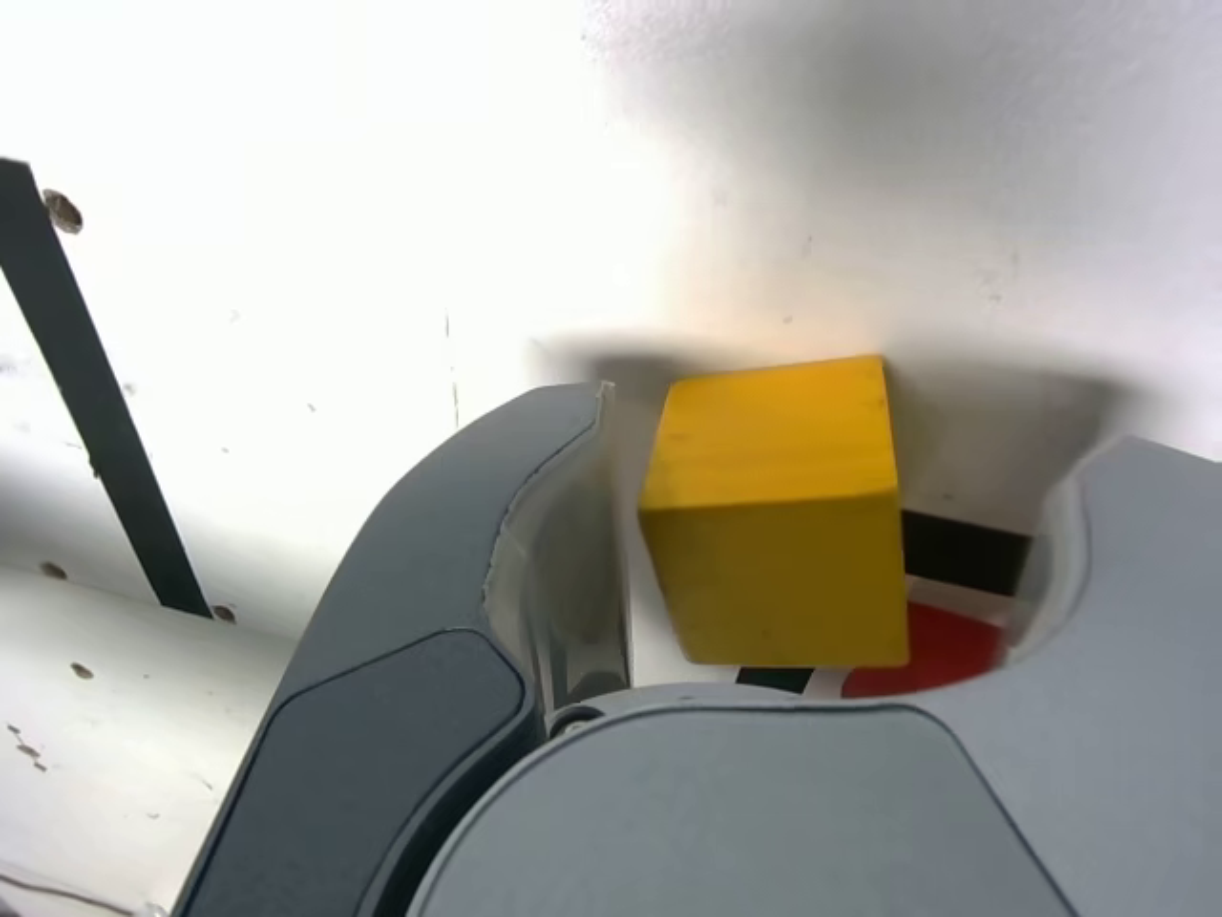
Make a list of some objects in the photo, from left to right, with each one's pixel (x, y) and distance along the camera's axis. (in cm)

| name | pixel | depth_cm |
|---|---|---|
| yellow cube | [770, 497] | 11.4 |
| red object | [946, 646] | 16.8 |

